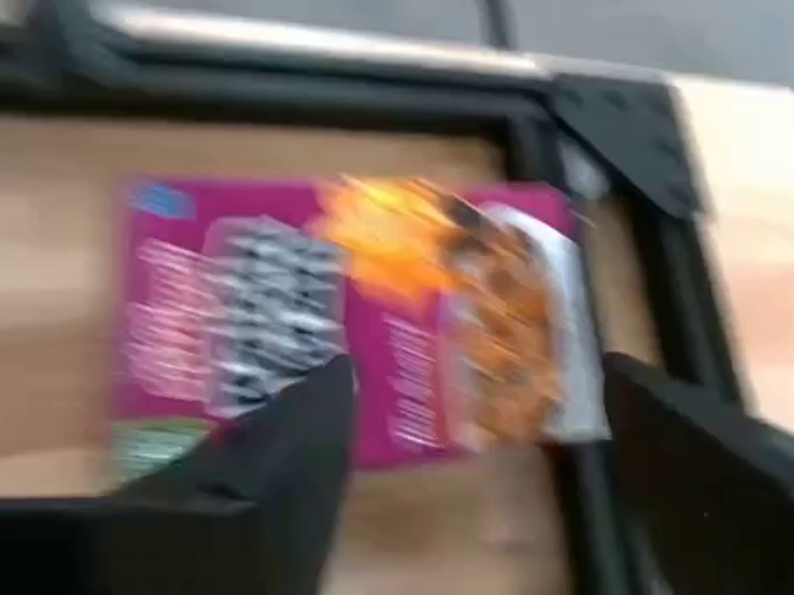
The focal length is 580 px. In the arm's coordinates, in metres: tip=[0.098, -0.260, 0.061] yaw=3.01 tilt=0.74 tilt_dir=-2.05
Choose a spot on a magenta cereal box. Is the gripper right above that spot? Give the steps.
Magenta cereal box: at (343, 323)
Going straight down, the gripper lands at: (391, 414)
Error right in the image ≈ -0.023 m
Error up in the image ≈ 0.016 m
Image right, in the arm's axes = (cos(yaw), sin(yaw)) = (cos(3.01), sin(3.01)) = (-0.991, 0.131)
Image up, in the arm's axes = (-sin(yaw), cos(yaw)) = (-0.131, -0.991)
Move = error right × image right + error up × image up = -0.023 × (-0.991, 0.131) + 0.016 × (-0.131, -0.991) = (0.021, -0.019) m
New position = tip + move = (0.098, -0.260) + (0.021, -0.019) = (0.119, -0.279) m
Distance to move = √(0.021² + (-0.019)²) = 0.028 m
Lined up (within 0.02 m)? 0.028 ≥ 0.02, so no
